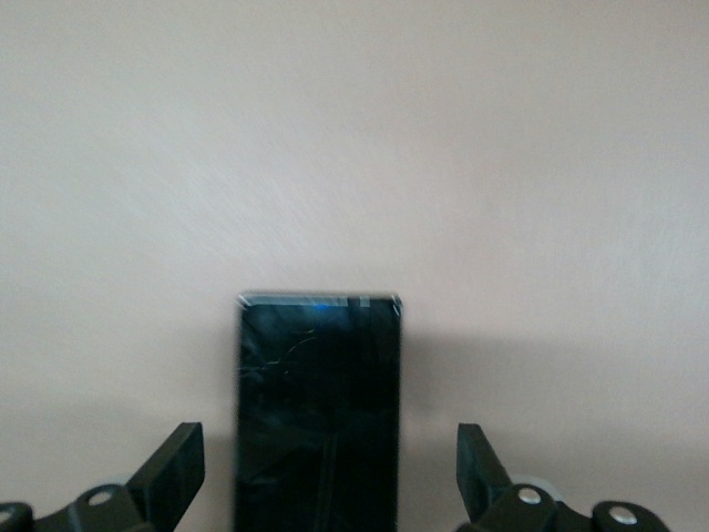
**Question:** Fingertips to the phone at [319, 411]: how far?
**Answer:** 1.8 centimeters.

